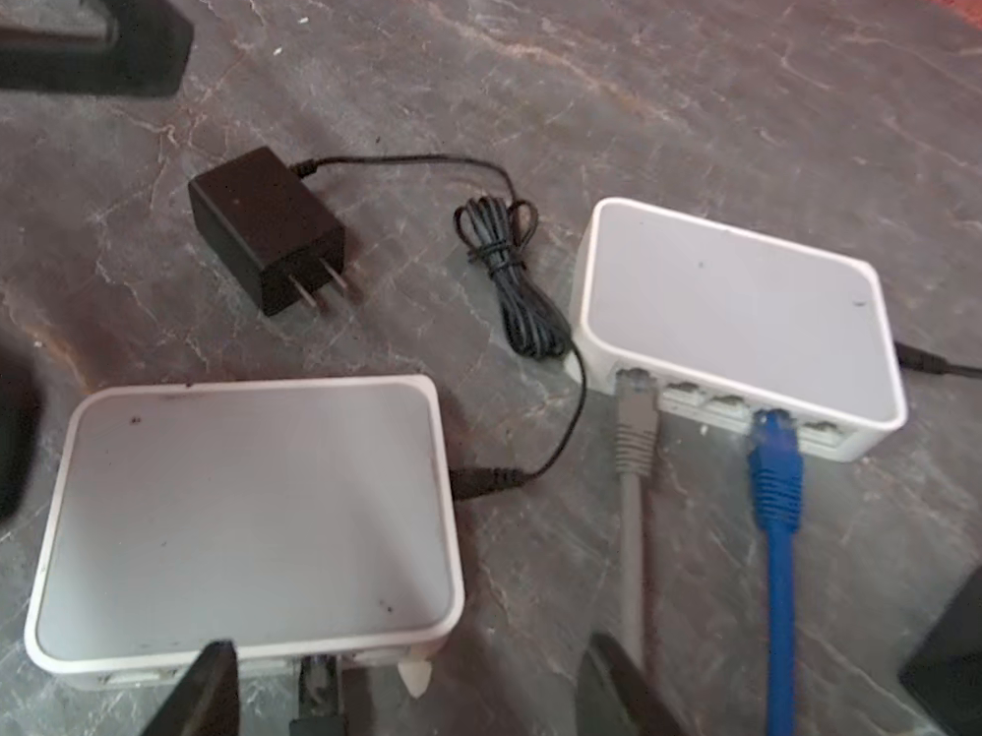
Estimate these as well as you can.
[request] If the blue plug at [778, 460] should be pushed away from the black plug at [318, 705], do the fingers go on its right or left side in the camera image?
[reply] left
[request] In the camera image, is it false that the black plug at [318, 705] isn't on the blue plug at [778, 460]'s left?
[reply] yes
